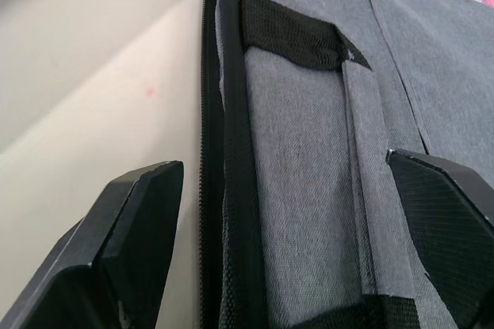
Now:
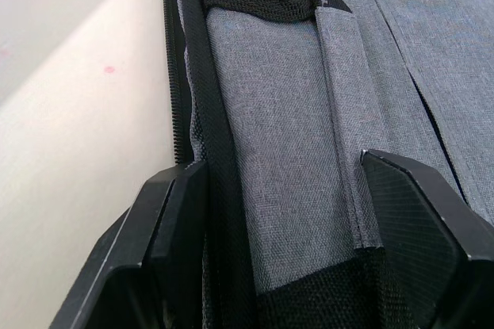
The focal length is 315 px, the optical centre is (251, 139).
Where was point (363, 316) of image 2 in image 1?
out of view
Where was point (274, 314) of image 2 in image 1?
out of view
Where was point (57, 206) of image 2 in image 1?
hidden
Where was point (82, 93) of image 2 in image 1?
[122, 112]
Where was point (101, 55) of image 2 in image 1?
[142, 78]
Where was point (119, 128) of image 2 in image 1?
[154, 150]
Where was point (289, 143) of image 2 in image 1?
[312, 187]
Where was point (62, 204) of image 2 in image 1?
hidden
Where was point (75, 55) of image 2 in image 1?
[119, 75]
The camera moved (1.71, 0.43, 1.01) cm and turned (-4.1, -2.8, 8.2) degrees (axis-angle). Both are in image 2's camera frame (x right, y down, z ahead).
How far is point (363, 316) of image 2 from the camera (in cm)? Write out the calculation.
Match in image 1: out of view, so can't triangulate
Depth by eye ≈ 8.3 cm
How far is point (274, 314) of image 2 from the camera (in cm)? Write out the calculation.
Match in image 1: out of view, so can't triangulate
Depth by eye ≈ 8.0 cm
